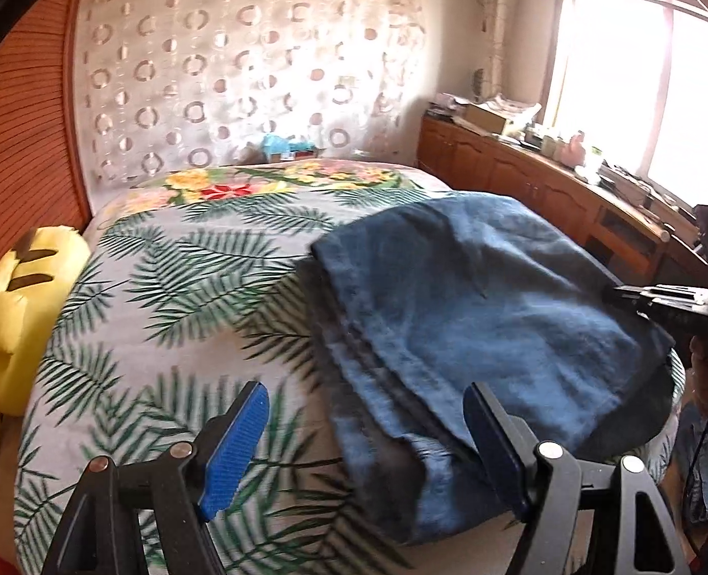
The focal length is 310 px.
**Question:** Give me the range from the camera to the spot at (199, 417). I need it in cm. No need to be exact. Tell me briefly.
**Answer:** Roughly 16 cm from the viewpoint.

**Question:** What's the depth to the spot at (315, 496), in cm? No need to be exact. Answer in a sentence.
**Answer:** Its depth is about 13 cm.

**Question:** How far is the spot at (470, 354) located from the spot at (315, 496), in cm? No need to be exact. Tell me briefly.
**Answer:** approx 12 cm

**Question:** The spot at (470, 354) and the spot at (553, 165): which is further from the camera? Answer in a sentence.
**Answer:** The spot at (553, 165) is more distant.

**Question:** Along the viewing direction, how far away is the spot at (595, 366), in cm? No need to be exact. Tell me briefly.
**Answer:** 16 cm or so.

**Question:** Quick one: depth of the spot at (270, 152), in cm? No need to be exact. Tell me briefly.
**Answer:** Somewhere near 166 cm.

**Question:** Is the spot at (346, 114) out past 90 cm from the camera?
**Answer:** Yes.

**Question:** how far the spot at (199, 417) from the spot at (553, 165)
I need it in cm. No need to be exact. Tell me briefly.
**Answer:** Roughly 162 cm.

